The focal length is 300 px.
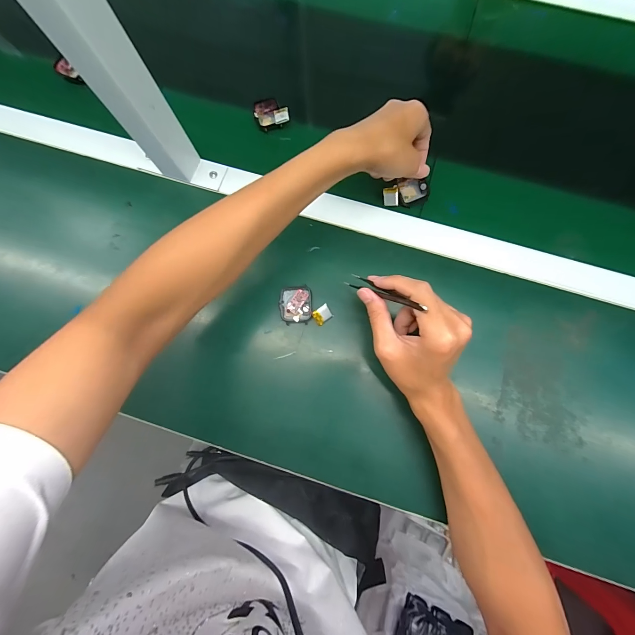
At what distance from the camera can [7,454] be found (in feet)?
0.494

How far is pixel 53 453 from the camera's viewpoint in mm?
161

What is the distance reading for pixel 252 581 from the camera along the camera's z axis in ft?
1.000

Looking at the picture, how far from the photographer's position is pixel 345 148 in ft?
0.830

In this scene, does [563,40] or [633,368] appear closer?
[633,368]

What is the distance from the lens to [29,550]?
15.8 centimetres

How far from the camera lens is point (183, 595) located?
24.1 cm

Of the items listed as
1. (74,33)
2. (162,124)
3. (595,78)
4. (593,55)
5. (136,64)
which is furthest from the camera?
(595,78)

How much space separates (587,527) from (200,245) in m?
0.480

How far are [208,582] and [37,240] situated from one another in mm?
468

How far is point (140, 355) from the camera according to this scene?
22.9 cm

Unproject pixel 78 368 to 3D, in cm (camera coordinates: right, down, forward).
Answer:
(-14.9, 3.2, 18.9)

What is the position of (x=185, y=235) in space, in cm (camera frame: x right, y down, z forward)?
(-10.4, -6.5, 23.6)

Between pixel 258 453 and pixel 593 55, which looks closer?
pixel 258 453

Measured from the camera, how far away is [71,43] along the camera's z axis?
0.236m

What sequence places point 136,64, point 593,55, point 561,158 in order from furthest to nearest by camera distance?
point 561,158 → point 593,55 → point 136,64

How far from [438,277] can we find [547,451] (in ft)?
0.752

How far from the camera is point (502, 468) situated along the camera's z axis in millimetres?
329

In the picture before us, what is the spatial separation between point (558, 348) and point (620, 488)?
164 mm

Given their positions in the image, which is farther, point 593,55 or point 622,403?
point 593,55

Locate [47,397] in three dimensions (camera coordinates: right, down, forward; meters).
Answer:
(-0.154, 0.046, 0.173)

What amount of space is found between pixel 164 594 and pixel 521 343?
0.413m

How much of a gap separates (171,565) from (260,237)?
0.903 feet
